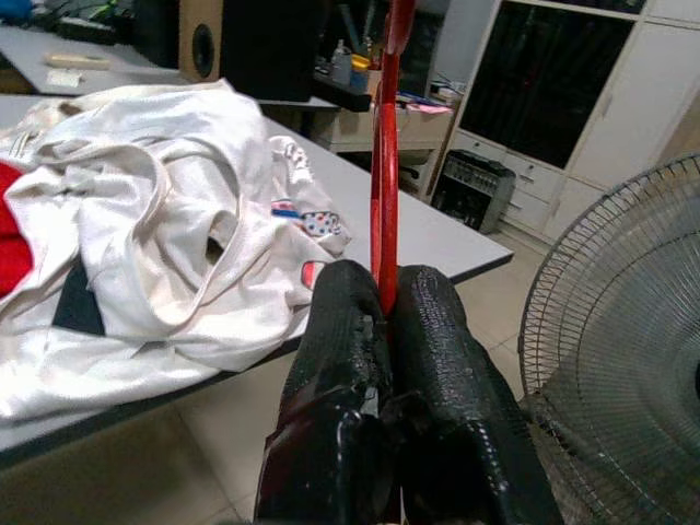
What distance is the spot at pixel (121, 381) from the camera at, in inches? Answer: about 10.1 in
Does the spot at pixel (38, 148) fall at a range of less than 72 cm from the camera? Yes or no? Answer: yes
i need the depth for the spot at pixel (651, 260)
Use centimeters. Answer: about 46.0 cm
